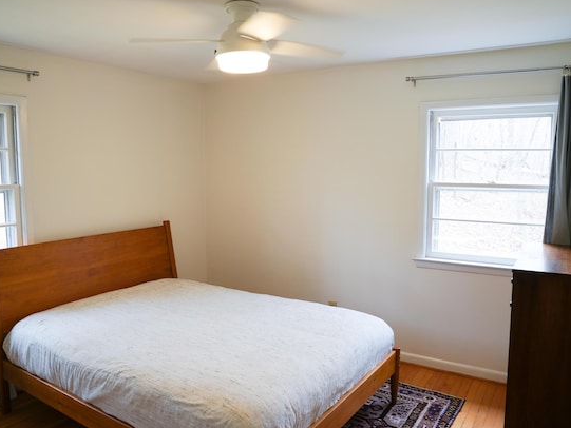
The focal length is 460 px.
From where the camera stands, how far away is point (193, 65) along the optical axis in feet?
12.2

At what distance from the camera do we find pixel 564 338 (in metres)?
2.32

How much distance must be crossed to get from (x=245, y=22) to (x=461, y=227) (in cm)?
232

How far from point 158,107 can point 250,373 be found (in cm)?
285

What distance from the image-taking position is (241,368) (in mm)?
2254

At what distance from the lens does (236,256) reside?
15.1 ft

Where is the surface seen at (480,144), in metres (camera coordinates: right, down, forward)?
(1.49, -0.53, 3.47)

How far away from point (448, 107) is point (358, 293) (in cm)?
169

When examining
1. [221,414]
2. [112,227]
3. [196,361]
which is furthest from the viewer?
[112,227]

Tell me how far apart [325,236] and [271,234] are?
1.88ft

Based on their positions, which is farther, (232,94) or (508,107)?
(232,94)

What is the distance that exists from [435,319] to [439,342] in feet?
0.58

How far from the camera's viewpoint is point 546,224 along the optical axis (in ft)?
10.1

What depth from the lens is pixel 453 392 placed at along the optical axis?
3245mm

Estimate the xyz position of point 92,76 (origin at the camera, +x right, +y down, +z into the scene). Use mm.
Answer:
(-1541, -1098, 3655)

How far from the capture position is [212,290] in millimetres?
3662

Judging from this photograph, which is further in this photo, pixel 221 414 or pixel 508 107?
pixel 508 107

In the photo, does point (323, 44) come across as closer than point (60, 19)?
No

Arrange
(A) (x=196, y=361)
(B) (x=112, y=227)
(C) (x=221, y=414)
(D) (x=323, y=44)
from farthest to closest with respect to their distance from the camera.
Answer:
(B) (x=112, y=227)
(D) (x=323, y=44)
(A) (x=196, y=361)
(C) (x=221, y=414)

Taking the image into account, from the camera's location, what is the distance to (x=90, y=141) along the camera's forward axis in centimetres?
368

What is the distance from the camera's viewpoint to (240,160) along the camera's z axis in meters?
4.49

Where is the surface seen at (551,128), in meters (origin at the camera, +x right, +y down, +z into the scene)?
(1.88, -0.61, 3.20)

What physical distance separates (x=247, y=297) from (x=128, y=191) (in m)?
1.46
